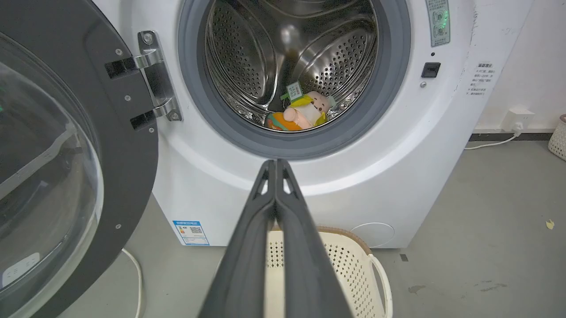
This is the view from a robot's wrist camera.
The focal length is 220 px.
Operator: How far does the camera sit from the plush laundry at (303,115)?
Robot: 53.1 cm.
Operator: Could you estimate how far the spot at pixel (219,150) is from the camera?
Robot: 42.1 cm.
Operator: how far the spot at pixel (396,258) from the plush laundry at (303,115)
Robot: 45.9 cm.
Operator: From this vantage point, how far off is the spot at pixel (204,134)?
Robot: 40.2 cm.
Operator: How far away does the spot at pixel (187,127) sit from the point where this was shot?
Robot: 39.3 cm.
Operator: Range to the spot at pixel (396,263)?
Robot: 56.0 cm.
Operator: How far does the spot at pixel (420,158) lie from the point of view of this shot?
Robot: 38.1 cm.
